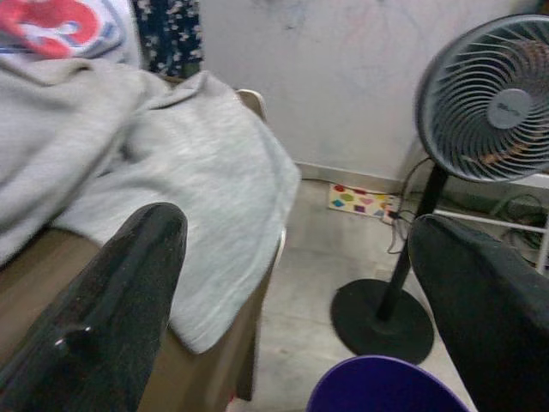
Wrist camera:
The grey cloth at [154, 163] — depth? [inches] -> Its depth is about 7.9 in.
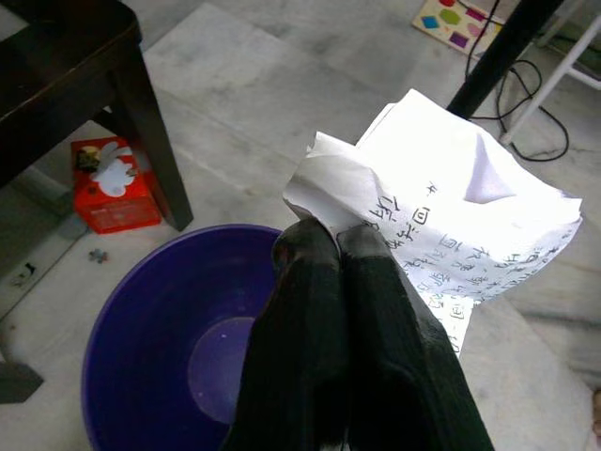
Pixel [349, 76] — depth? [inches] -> Its depth is about 34.9 in.
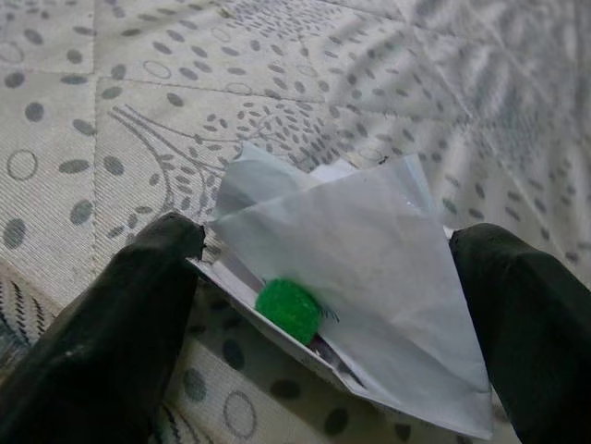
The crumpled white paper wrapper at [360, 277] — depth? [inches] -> Its depth is about 3.2 in.
